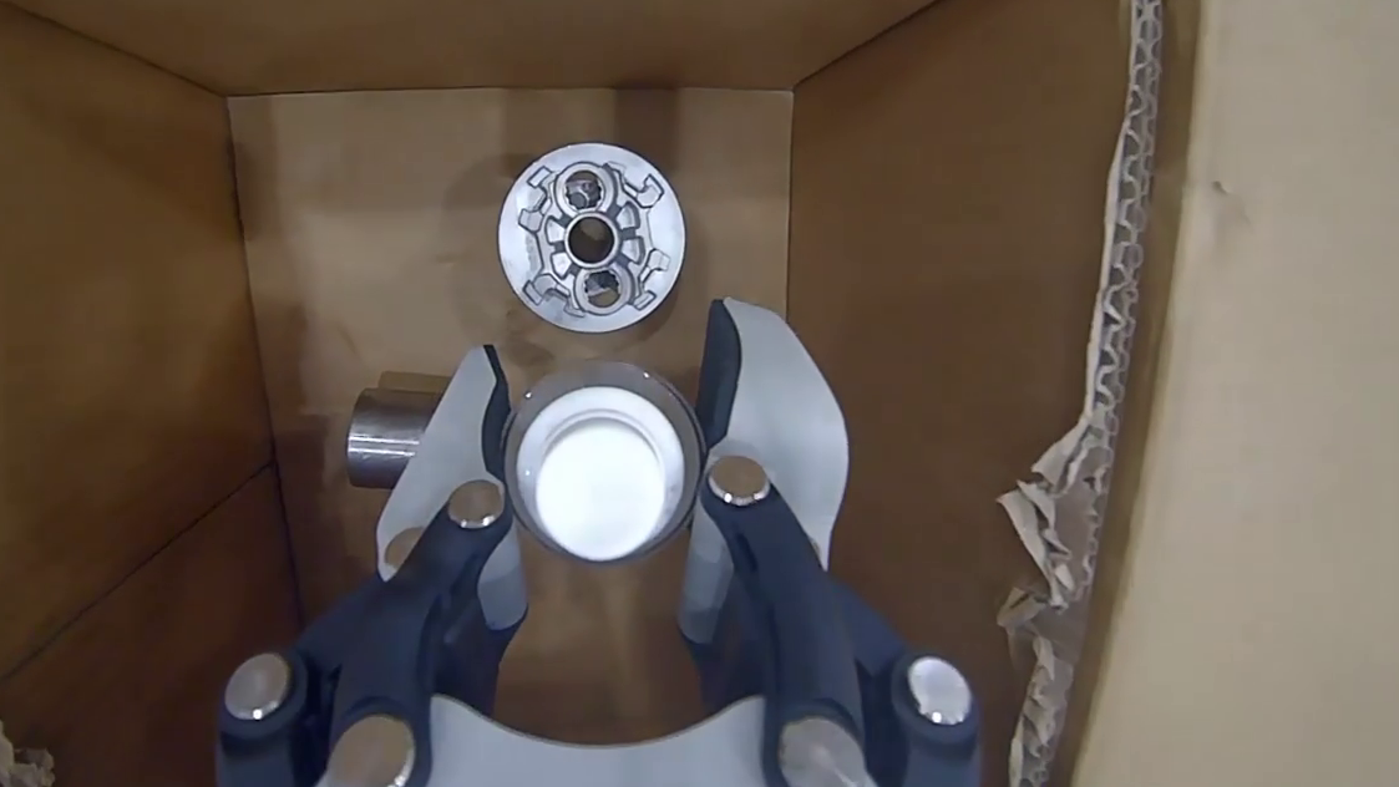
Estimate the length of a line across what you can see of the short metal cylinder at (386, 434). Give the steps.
Physical size ≈ 3.8 cm
Endpoints: (368, 487), (402, 388)
Apparent size = sqrt((402 - 368)^2 + (487 - 388)^2) = 105 px
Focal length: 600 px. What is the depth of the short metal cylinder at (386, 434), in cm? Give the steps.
Depth = focal length * physical size / apparent size = 600 * 3.8 / 105 = 21.7 cm
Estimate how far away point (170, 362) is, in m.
0.179
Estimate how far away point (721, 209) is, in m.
0.246
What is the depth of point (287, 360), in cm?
23.9
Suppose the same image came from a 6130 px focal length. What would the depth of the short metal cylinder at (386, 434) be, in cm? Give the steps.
Depth = focal length * physical size / apparent size = 6130 * 3.8 / 105 = 221.8 cm
